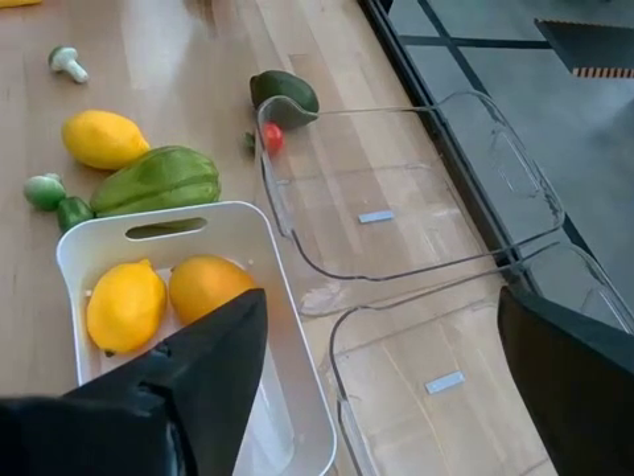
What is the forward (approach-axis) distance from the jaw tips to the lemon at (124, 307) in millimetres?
160
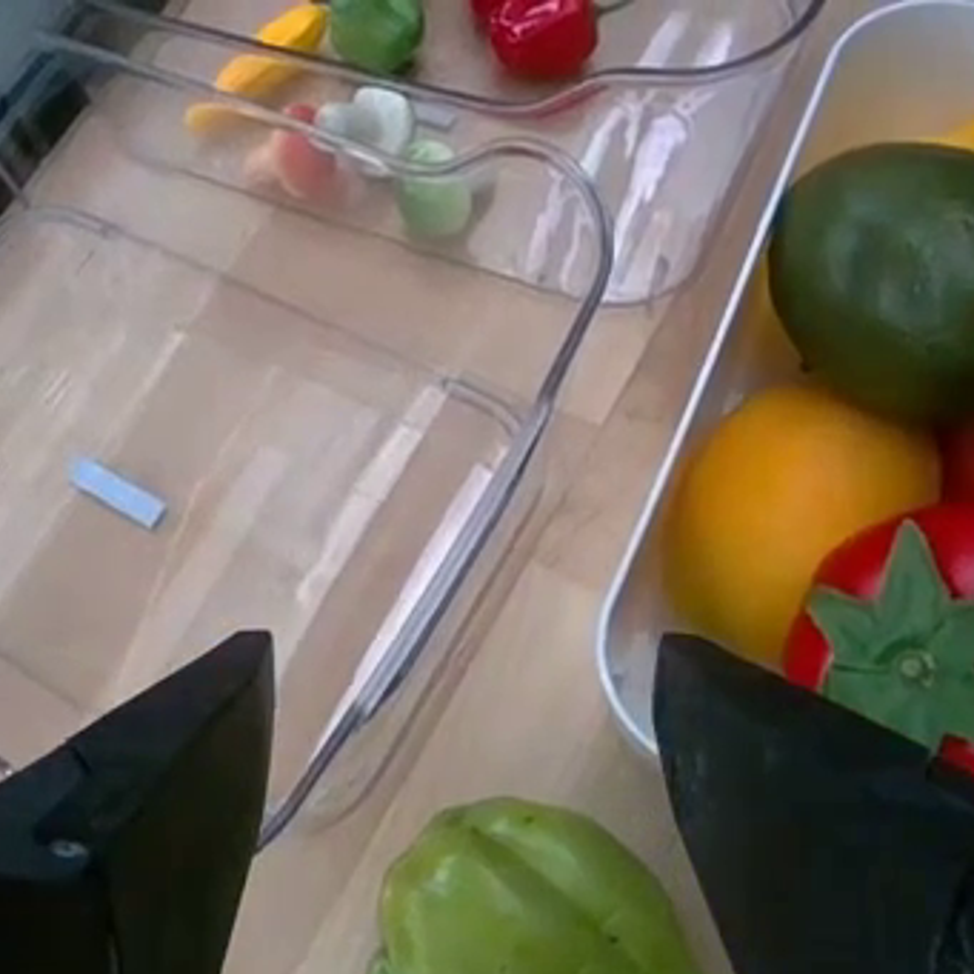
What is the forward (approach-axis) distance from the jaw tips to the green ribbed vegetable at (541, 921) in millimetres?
54
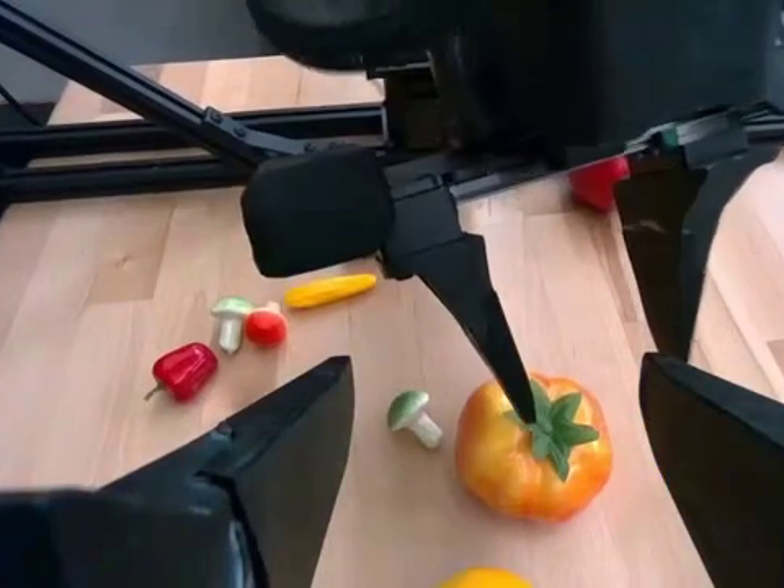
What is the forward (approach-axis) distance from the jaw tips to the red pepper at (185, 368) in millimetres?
188
